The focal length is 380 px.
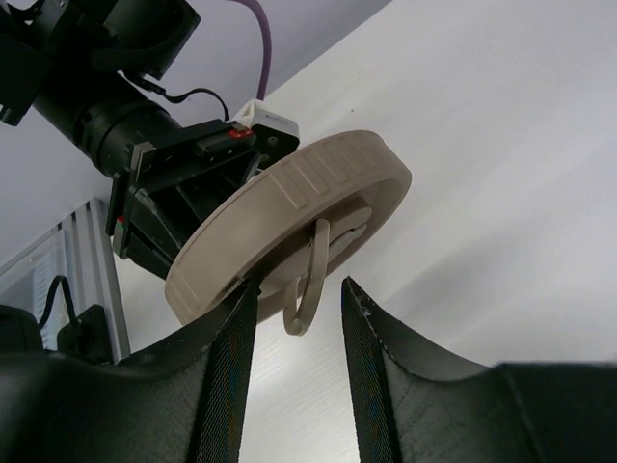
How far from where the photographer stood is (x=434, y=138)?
0.384 meters

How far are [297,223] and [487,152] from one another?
309mm

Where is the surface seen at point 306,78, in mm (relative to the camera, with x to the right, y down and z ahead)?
(-3, -214, 516)

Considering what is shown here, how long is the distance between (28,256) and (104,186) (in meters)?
0.164

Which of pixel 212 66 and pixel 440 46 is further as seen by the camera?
pixel 212 66

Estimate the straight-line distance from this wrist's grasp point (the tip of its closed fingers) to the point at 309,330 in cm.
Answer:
20.7

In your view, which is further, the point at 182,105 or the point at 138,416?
the point at 182,105

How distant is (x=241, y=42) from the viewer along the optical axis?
536mm

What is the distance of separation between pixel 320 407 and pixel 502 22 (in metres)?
0.445

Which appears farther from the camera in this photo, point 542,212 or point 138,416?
point 542,212

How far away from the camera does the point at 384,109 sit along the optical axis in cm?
43.0

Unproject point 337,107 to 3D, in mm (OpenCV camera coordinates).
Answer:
(36, -156, 463)

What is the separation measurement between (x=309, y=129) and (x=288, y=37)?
19.3cm

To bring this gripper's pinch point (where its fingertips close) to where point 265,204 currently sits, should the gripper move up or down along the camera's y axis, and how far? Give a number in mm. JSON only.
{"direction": "up", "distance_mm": 29}

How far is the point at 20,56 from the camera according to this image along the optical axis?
19.6cm

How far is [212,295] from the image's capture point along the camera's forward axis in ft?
0.367

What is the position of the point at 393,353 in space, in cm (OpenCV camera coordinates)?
(1.8, 2.5, 7.9)

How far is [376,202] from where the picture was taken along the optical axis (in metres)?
0.152

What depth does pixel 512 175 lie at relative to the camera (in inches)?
13.08

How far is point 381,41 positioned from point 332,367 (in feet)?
1.333

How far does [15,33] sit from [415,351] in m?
0.249

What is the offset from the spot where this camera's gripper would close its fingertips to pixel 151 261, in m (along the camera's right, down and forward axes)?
(-0.082, -0.005, 0.058)

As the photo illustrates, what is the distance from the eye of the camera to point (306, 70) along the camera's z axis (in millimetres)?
524

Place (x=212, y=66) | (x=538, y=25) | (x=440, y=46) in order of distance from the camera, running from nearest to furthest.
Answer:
(x=538, y=25)
(x=440, y=46)
(x=212, y=66)

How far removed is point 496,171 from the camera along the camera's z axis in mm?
340

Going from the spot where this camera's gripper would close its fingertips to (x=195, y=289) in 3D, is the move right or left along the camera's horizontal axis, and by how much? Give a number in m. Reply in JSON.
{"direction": "left", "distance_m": 0.031}

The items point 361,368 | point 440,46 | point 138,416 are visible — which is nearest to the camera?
point 138,416
